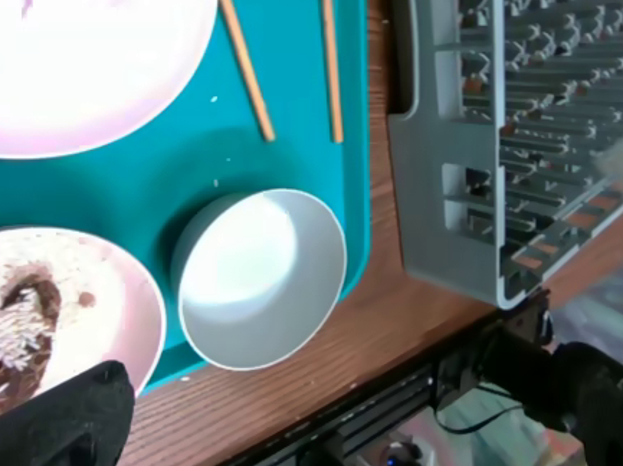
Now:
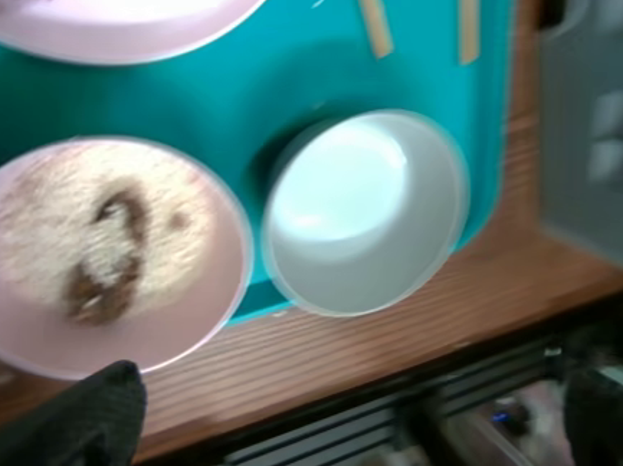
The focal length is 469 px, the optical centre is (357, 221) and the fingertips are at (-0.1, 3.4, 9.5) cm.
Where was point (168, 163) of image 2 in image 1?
[78, 245]
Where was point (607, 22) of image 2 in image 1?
[440, 110]
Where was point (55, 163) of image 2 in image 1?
out of view
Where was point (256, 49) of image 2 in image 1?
[161, 140]
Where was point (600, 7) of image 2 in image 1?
[434, 100]
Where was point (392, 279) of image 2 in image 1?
[291, 330]
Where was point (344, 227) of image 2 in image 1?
[245, 289]
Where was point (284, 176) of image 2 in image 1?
[191, 249]
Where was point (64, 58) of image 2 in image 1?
out of view
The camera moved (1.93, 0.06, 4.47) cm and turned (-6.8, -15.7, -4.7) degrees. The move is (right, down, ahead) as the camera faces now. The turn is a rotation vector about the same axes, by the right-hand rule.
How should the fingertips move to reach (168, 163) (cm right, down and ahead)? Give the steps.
Same point in image 1: (78, 245)
Lens distortion: small
Without the rotation = (78, 245) rotated by (6.8, 15.7, 4.7) degrees = (232, 174)
Disparity in x = 232 - 168 = 64 px
Pixels from centre = 232 - 357 = -125 px
Depth = (focal length * move right - pixels from centre * move ahead) / disparity = (469 * 1.93 - (-125) * 4.47) / 64 = (905.17 - (-558.75)) / 64 = 1463.92 / 64 = 22.9 cm
Right of the camera = (x - centre x) * depth / focal length = (168 - 357) * 22.9 / 469 = -9.2 cm
Down from the camera = (y - centre y) * depth / focal length = (163 - 221) * 22.9 / 469 = -2.8 cm
From the fingertips = (right, down, depth) - fingertips = (-9.2, -2.8, 22.9) - (-0.1, 3.4, 9.5) = (-9.1, -6.2, 13.4) cm
Is that point where the fingertips would close? no
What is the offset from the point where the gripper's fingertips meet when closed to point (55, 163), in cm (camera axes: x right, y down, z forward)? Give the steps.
Same point in image 1: out of view, so can't triangulate
Estimated depth ≈ 20.0 cm
Right of the camera = (x - centre x) * depth / focal length = (55 - 357) * 20.0 / 469 = -12.9 cm
Down from the camera = (y - centre y) * depth / focal length = (163 - 221) * 20.0 / 469 = -2.5 cm
From the fingertips = (right, down, depth) - fingertips = (-12.9, -2.5, 20.0) - (-0.1, 3.4, 9.5) = (-12.8, -5.9, 10.5) cm
Is that point where the fingertips would close? no
